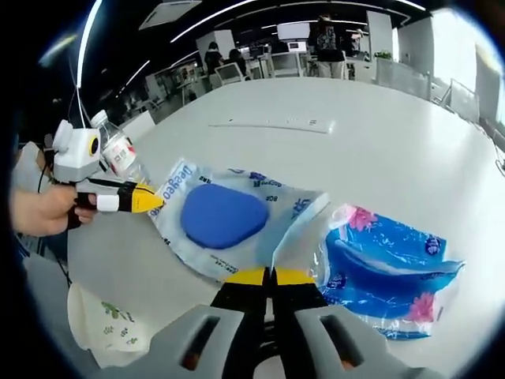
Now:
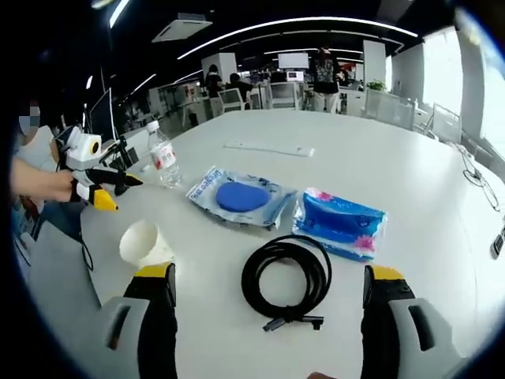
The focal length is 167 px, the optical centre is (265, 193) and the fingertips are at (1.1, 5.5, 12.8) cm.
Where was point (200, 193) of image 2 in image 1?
[163, 206]
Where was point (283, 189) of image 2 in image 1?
[290, 194]
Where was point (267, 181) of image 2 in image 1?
[263, 177]
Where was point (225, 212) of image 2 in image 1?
[191, 247]
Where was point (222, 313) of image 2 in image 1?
out of view
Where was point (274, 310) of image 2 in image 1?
out of view
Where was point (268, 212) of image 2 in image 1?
[266, 247]
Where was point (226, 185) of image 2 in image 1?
[199, 190]
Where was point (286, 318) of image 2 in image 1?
out of view
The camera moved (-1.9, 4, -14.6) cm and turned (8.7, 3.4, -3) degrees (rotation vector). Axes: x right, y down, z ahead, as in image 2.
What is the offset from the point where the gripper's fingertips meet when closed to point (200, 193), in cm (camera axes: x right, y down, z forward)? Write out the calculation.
Same point in image 1: (163, 206)
Lens distortion: too large to triangulate
Estimated depth ≈ 33.2 cm
Right of the camera ≈ -13.5 cm
Down from the camera ≈ -0.1 cm
From the fingertips = (right, down, depth) − fingertips = (-13.5, -0.1, 33.2) − (1.1, 5.5, 12.8) = (-14.6, -5.6, 20.4) cm
Is that point where the fingertips would close? no
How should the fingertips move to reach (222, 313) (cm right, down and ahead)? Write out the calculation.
Same point in image 1: out of view, so can't triangulate
Estimated depth ≈ 15.7 cm
Right of the camera ≈ -5.1 cm
Down from the camera ≈ 14.4 cm
From the fingertips = (right, down, depth) − fingertips = (-5.1, 14.4, 15.7) − (1.1, 5.5, 12.8) = (-6.2, 8.9, 2.9) cm
Is that point where the fingertips would close? no
